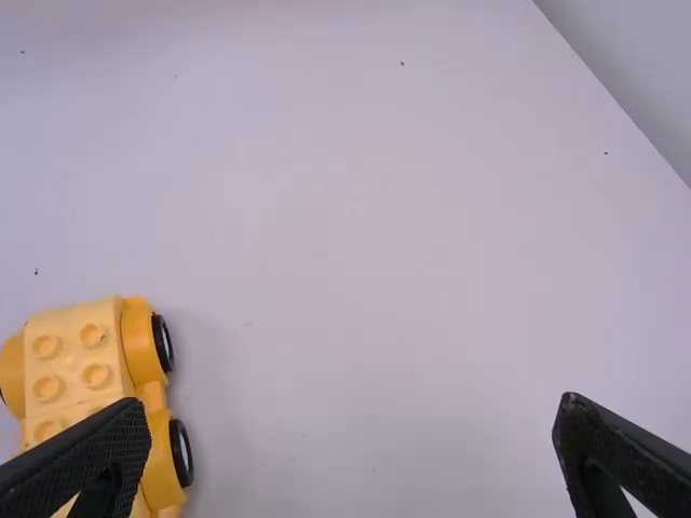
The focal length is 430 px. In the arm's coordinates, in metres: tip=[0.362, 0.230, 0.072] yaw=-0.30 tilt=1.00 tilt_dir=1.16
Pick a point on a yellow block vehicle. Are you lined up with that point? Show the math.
Yellow block vehicle: at (78, 358)
Going straight down, the gripper lands at: (307, 466)
Offset right in the picture ≈ -0.091 m
Offset up in the picture ≈ 0.031 m
Picture right, in the arm's axes = (cos(yaw), sin(yaw)) = (cos(-0.30), sin(-0.30)) = (0.955, -0.296)
Picture up, in the arm's axes = (-sin(yaw), cos(yaw)) = (0.296, 0.955)
Move = offset right × picture right + offset up × picture up = -0.091 × (0.955, -0.296) + 0.031 × (0.296, 0.955) = (-0.078, 0.057) m
New position = tip + move = (0.362, 0.230) + (-0.078, 0.057) = (0.284, 0.287) m
Distance to move = √((-0.078)² + 0.057²) = 0.097 m
Lined up (within 0.02 m)? 0.097 ≥ 0.02, so no
